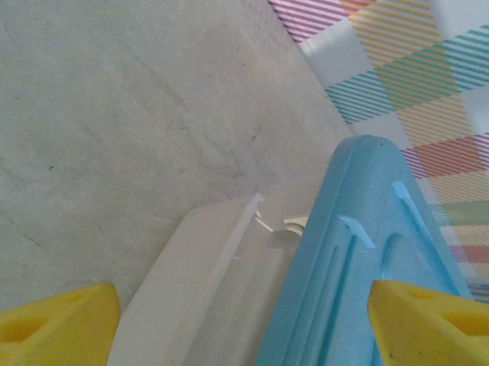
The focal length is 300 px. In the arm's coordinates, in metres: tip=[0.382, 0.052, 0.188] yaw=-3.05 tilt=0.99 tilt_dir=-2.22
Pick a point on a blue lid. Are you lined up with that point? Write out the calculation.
Blue lid: at (370, 230)
Where the gripper would land if it went straight down: (70, 270)
Gap right in the image ≈ 0.060 m
Gap up in the image ≈ 0.022 m
Image right, in the arm's axes = (cos(yaw), sin(yaw)) = (cos(-3.05), sin(-3.05)) = (-0.996, -0.091)
Image up, in the arm's axes = (-sin(yaw), cos(yaw)) = (0.091, -0.996)
Move = gap right * image right + gap up * image up = 0.060 * (-0.996, -0.091) + 0.022 * (0.091, -0.996) = (-0.058, -0.027) m
New position = tip + move = (0.382, 0.052) + (-0.058, -0.027) = (0.324, 0.025) m
Distance to move = sqrt((-0.058)^2 + (-0.027)^2) = 0.064 m
Lined up (within 0.02 m)? 0.064 >= 0.02, so no
